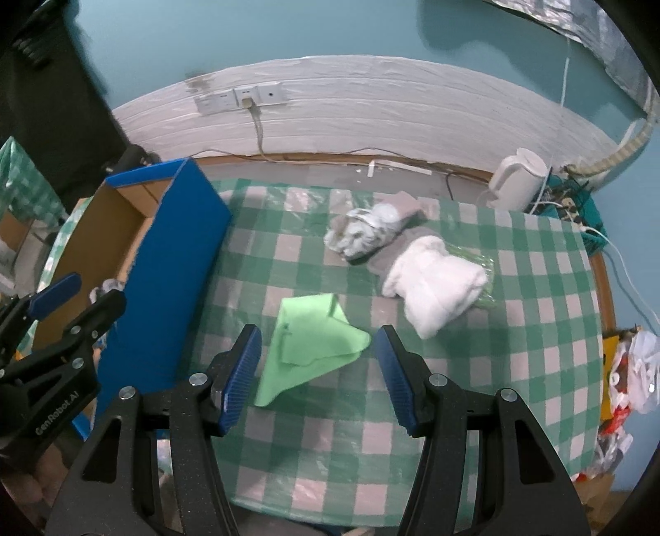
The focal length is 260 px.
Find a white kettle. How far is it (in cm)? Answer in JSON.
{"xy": [519, 177], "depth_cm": 54.4}
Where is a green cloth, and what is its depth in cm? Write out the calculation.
Pixel: (314, 339)
Edge pixels: (280, 307), (316, 377)
Apparent size = sqrt((316 - 280)^2 + (377 - 307)^2) = 79 px
True size: about 8.6 cm
Distance from the camera = focal length * true size / apparent size = 260 * 8.6 / 79 = 28.3 cm
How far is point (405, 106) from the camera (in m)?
0.64
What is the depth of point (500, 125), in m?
0.57
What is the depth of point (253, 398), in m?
0.24
